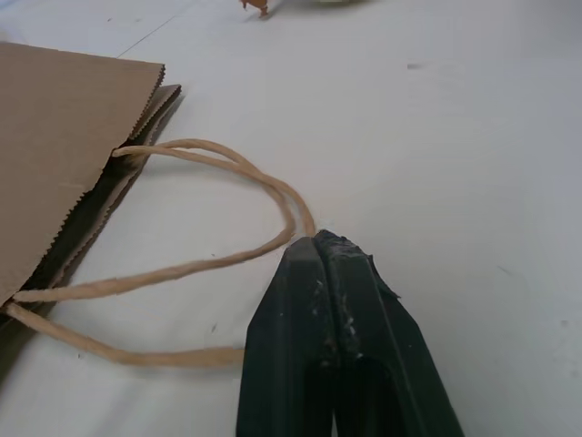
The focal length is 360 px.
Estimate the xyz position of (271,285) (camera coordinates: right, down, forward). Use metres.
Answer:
(-0.004, 0.014, 0.076)

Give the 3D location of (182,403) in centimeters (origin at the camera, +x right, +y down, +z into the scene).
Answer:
(-2.9, 4.9, 9.5)

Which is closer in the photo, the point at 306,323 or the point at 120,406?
the point at 306,323

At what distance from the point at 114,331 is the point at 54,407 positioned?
25 mm

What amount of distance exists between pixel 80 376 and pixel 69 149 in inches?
3.76

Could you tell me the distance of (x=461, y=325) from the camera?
0.09 meters

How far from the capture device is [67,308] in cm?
12.3

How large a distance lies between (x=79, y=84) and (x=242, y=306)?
0.502ft

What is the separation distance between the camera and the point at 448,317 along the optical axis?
0.315 ft

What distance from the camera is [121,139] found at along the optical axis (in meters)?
0.16

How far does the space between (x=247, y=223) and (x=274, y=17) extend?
0.20 m

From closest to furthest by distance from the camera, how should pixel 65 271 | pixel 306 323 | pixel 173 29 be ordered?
pixel 306 323 < pixel 65 271 < pixel 173 29

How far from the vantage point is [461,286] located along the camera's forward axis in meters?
0.10

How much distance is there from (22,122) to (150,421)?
0.475 ft

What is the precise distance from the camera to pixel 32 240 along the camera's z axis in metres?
0.12

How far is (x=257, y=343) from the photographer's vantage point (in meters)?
0.06

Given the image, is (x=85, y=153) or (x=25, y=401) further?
(x=85, y=153)

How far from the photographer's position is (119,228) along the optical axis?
146 millimetres

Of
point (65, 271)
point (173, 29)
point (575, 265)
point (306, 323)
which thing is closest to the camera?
point (306, 323)

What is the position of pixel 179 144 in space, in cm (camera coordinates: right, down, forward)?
(-5.0, -3.5, 16.4)

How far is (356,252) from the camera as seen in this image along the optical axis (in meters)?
0.08

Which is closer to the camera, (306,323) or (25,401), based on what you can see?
(306,323)
